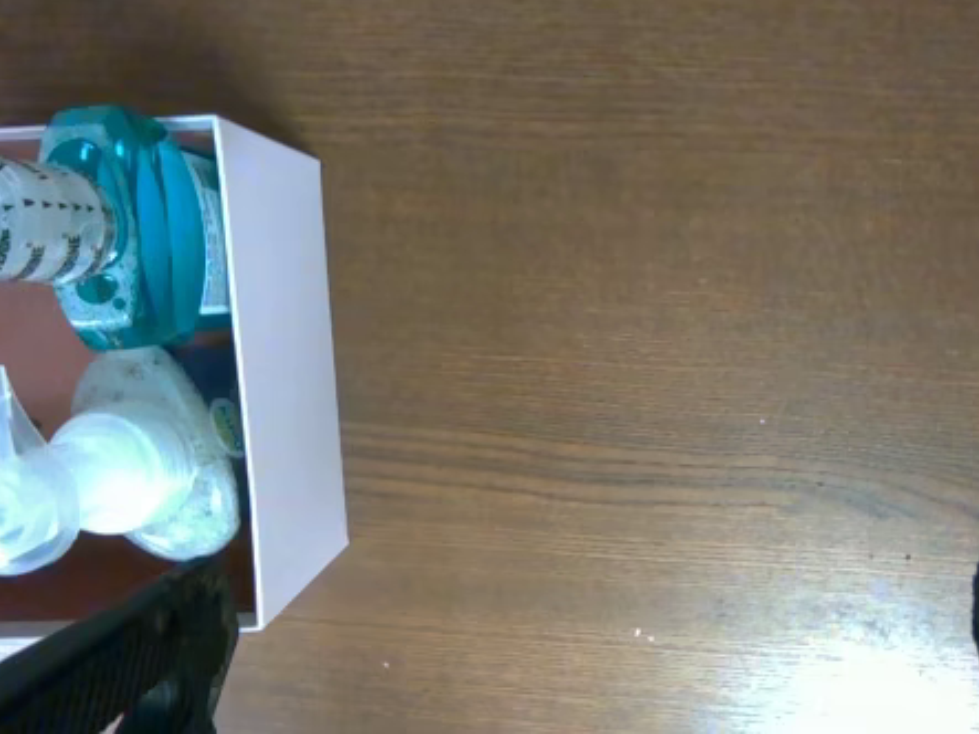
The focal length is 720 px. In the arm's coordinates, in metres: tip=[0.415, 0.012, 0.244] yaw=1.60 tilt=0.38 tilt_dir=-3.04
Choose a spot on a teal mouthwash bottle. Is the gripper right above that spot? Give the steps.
Teal mouthwash bottle: at (93, 222)
Going straight down, the gripper lands at: (594, 382)
Gap right in the picture ≈ -0.139 m
Gap up in the picture ≈ 0.061 m
Picture right, in the arm's axes = (cos(yaw), sin(yaw)) = (cos(1.60), sin(1.60)) = (-0.029, 1.000)
Picture up, in the arm's axes = (-sin(yaw), cos(yaw)) = (-1.000, -0.029)
Move = gap right × picture right + gap up × picture up = -0.139 × (-0.029, 1.000) + 0.061 × (-1.000, -0.029) = (-0.057, -0.141) m
Goal = tip + move = (0.415, 0.012) + (-0.057, -0.141) = (0.358, -0.129) m
Distance to move = √((-0.057)² + (-0.141)²) = 0.152 m
Lined up (within 0.02 m)? 0.152 ≥ 0.02, so no
